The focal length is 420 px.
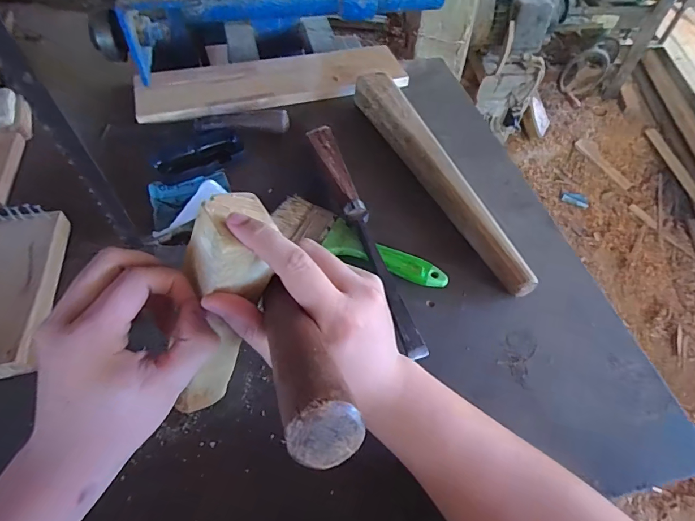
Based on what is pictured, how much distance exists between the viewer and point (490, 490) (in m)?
0.269

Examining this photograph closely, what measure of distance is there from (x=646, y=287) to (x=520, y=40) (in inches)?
34.08

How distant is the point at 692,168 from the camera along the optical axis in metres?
1.532

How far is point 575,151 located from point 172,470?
174.2 centimetres

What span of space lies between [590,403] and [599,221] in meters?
1.351

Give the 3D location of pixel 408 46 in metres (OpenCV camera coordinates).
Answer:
(0.174, -0.612, 1.193)

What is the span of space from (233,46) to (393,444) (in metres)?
0.680

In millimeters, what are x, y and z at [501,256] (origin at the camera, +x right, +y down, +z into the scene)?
(156, -4, 422)

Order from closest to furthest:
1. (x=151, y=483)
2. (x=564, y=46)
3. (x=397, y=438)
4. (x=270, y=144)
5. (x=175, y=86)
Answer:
(x=397, y=438) < (x=151, y=483) < (x=270, y=144) < (x=175, y=86) < (x=564, y=46)

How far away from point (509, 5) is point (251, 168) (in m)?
1.064

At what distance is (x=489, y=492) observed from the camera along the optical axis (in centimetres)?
26.9

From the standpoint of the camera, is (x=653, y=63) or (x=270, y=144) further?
(x=653, y=63)

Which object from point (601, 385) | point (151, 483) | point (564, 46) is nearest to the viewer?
point (151, 483)

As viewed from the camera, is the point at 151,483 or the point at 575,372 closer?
the point at 151,483

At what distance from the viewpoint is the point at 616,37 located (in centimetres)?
169.7

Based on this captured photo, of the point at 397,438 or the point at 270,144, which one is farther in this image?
the point at 270,144

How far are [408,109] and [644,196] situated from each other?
1.437 m

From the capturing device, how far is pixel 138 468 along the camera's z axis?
31.8cm

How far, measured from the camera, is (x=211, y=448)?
1.080 feet

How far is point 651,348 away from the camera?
1.204 m

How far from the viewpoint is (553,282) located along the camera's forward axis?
0.434 m

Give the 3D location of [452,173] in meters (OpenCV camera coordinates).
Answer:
(0.120, -0.099, 0.476)

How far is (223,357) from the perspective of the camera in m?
0.302
